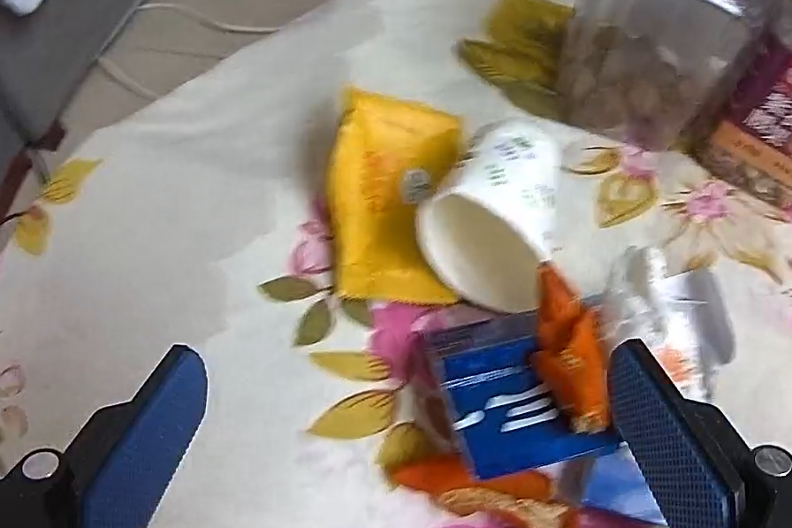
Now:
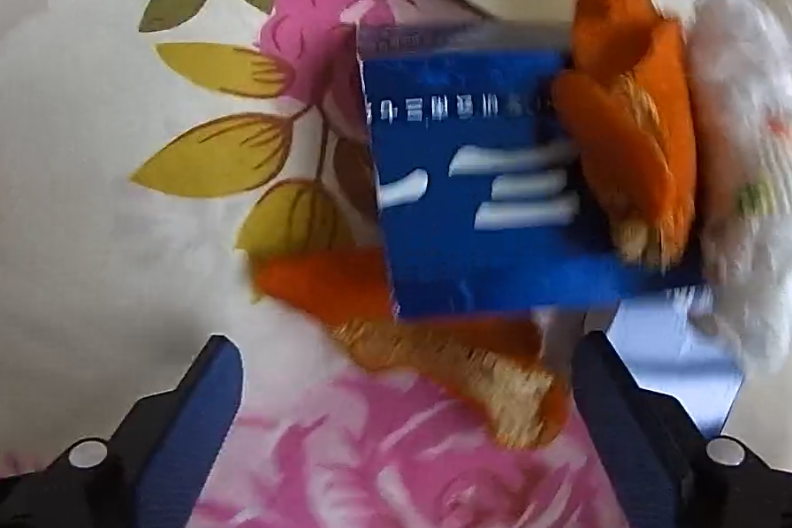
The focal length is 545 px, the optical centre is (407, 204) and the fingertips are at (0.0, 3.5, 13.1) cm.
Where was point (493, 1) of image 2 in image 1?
[498, 303]
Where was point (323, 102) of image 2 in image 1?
[413, 378]
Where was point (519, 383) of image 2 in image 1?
[547, 513]
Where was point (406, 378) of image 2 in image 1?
[482, 519]
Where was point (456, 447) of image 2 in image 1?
out of view
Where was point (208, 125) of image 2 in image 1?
[349, 398]
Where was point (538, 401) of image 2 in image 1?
[560, 521]
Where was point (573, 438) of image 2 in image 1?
out of view
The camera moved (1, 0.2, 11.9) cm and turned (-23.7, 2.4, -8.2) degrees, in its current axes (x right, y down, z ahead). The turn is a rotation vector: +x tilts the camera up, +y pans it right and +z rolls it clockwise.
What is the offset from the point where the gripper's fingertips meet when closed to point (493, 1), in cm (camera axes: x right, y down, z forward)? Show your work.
Same point in image 1: (498, 303)
Lens distortion: too large to triangulate
Depth ≈ 14.8 cm
Right of the camera ≈ 2.5 cm
Down from the camera ≈ -5.9 cm
From the fingertips = (right, down, depth) − fingertips = (2.5, -5.9, 14.8) − (0.0, 3.5, 13.1) = (2.5, -9.4, 1.7) cm
Between the fingers? no
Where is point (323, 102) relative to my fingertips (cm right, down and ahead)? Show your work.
Same point in image 1: (413, 378)
Lens distortion: small
Without the rotation = (413, 378) rotated by (23.7, -2.4, 8.2) degrees = (382, 145)
Shift in x = 382 − 323 = 59 px
Pixels from centre = 382 − 407 = -25 px
Depth = (focal length × move right − pixels from centre × move ahead) / shift = (545 × 1 − (-25) × 11.9) / 59 = (545 − (-297.5)) / 59 = 842.5 / 59 = 14.3 cm
Right of the camera = (x − centre x) × depth / focal length = (323 − 407) × 14.3 / 545 = -2.2 cm
Down from the camera = (y − centre y) × depth / focal length = (102 − 204) × 14.3 / 545 = -2.7 cm
From the fingertips = (right, down, depth) − fingertips = (-2.2, -2.7, 14.3) − (0.0, 3.5, 13.1) = (-2.2, -6.2, 1.2) cm
Between the fingers? no
